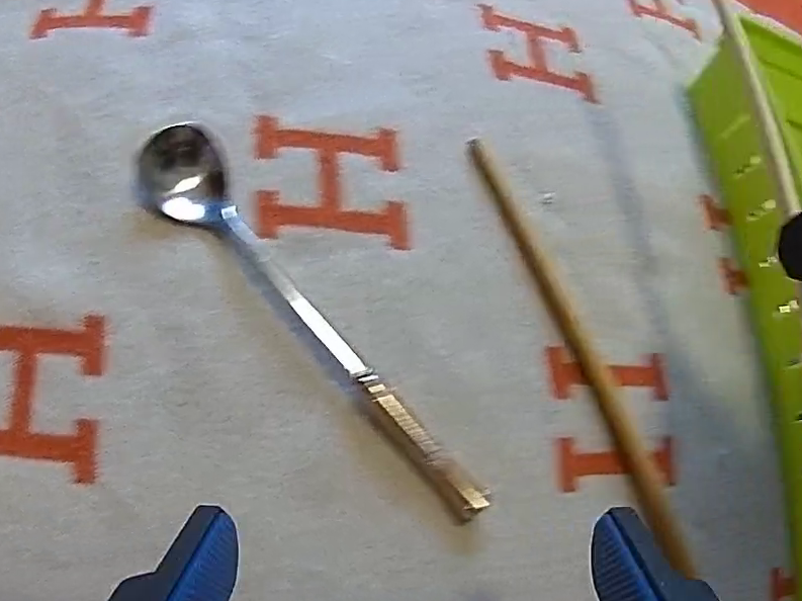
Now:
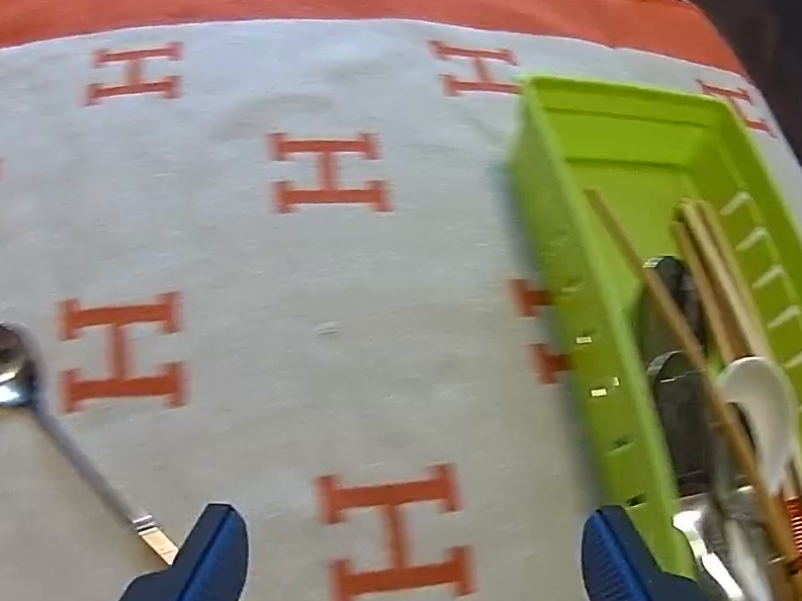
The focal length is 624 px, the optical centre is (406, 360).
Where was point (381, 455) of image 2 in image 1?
[603, 334]
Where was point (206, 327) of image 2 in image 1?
[428, 172]
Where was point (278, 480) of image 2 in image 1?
[507, 344]
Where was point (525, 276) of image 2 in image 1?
[710, 194]
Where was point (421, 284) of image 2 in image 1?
[629, 178]
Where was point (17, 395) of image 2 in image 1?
[200, 208]
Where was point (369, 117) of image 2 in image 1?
[568, 14]
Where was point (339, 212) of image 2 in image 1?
[552, 92]
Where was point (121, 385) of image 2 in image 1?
[332, 217]
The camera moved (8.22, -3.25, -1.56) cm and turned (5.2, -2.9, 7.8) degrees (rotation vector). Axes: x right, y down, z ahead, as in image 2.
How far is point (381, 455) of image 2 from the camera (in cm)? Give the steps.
Match in image 1: (603, 334)
Lens distortion: small
With the camera's turn undone = (603, 334) rotated by (-5.2, 2.9, -7.8) degrees = (636, 361)
Shift in x = 636 - 381 = 255 px
Pixels from centre = 636 - 406 = 230 px
Depth = (focal length * move right - pixels from centre * move ahead) / shift = (624 * 8.22 - 230 * (-1.56)) / 255 = (5129.28 - (-358.8)) / 255 = 5488.08 / 255 = 21.5 cm
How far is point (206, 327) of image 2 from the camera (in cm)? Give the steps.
Match in image 1: (428, 172)
Lens distortion: small
With the camera's turn undone = (428, 172) rotated by (-5.2, 2.9, -7.8) degrees = (437, 228)
Shift in x = 437 - 206 = 231 px
Pixels from centre = 437 - 406 = 31 px
Depth = (focal length * move right - pixels from centre * move ahead) / shift = (624 * 8.22 - 31 * (-1.56)) / 231 = (5129.28 - (-48.36)) / 231 = 5177.64 / 231 = 22.4 cm
